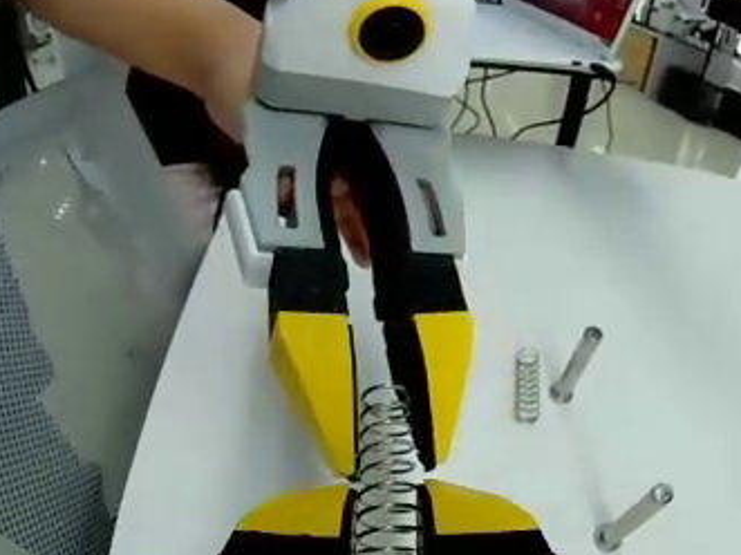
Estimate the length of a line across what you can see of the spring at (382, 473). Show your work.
Real span ~ 1.7 cm
Edges: (354, 474), (417, 472)
Span in the image = sqrt((417 - 354)**2 + (474 - 472)**2) = 63 px
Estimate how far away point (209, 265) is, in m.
0.360
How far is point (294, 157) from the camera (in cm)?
15.9
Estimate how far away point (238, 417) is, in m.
0.255
